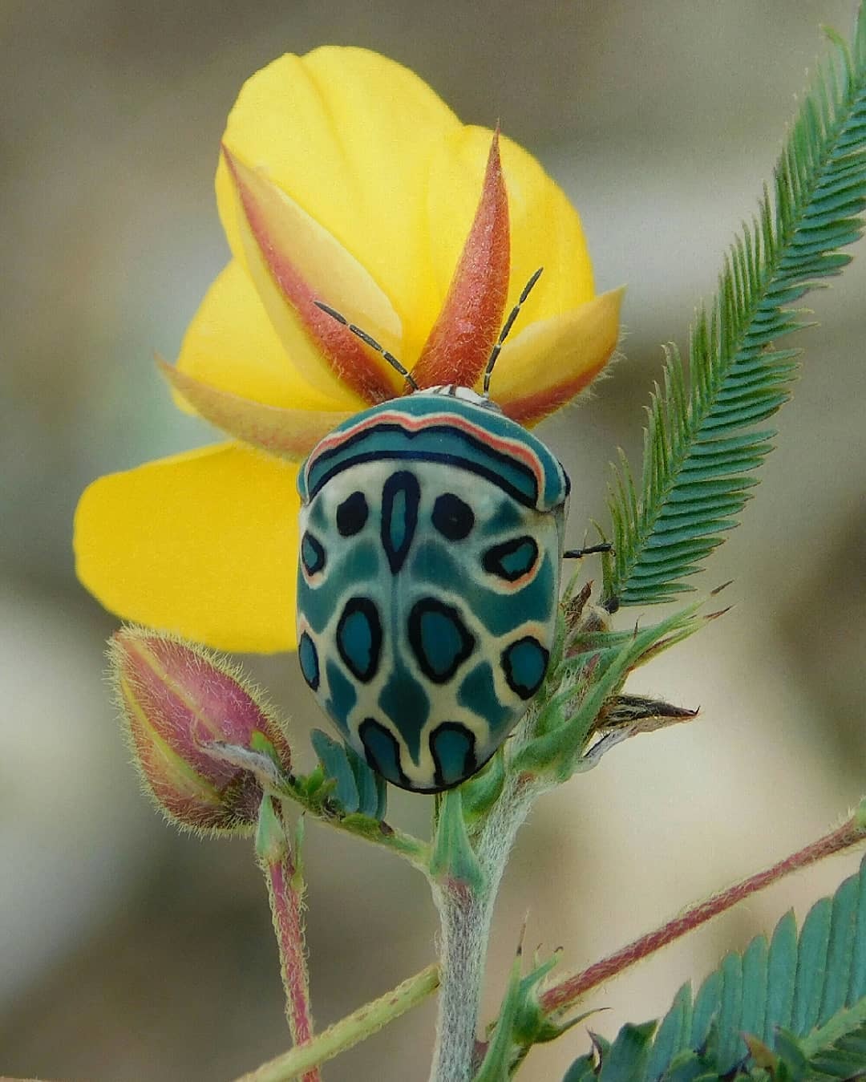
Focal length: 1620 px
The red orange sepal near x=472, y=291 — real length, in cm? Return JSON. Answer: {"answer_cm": 1.2}
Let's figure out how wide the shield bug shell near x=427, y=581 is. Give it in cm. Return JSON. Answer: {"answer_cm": 1.0}
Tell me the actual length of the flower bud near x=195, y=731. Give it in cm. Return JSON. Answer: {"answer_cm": 1.0}
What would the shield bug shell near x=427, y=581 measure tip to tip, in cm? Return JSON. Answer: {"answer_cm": 1.6}
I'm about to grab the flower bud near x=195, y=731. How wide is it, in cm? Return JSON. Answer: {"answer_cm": 0.6}
